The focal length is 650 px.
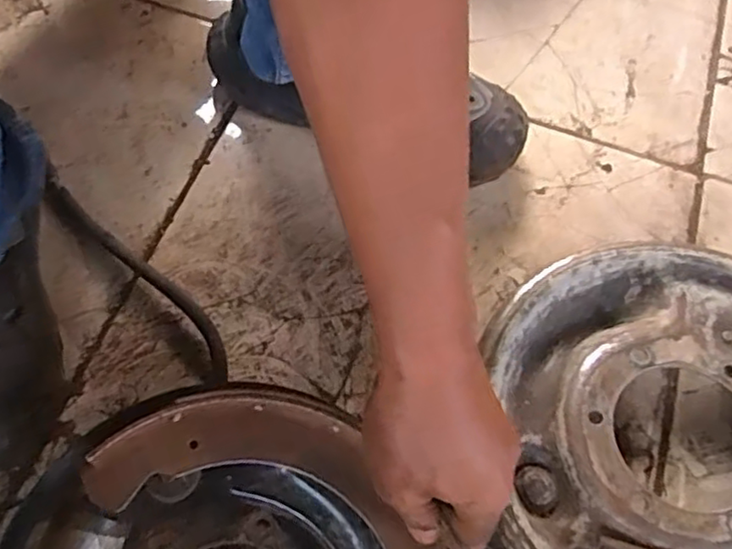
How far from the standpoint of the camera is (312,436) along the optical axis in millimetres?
375

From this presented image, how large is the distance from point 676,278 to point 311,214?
0.280 metres

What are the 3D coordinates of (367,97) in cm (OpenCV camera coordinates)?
(-0.1, -7.4, 27.3)

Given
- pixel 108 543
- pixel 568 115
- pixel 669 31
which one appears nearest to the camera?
pixel 108 543

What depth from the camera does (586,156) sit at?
1.993 feet

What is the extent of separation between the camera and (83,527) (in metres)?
0.328

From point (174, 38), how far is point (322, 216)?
0.241 metres

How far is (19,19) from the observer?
2.005 ft

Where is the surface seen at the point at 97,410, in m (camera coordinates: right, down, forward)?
(-0.194, 0.097, 0.449)

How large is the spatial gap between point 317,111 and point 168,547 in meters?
0.262

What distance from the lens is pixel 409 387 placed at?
0.997ft

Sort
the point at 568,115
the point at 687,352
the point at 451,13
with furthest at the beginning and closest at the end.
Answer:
1. the point at 568,115
2. the point at 687,352
3. the point at 451,13

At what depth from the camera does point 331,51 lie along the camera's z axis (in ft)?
0.884

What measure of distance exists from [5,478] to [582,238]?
47.2cm

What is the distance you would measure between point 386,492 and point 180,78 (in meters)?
0.445

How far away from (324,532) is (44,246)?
0.313m

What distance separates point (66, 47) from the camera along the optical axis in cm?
60.9

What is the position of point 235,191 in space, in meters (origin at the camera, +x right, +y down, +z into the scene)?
(-0.113, -0.071, 0.545)

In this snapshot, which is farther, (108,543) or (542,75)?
(542,75)

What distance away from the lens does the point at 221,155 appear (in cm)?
56.0

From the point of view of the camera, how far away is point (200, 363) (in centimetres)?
46.7

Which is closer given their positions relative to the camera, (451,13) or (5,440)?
(451,13)

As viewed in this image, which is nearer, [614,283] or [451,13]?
[451,13]
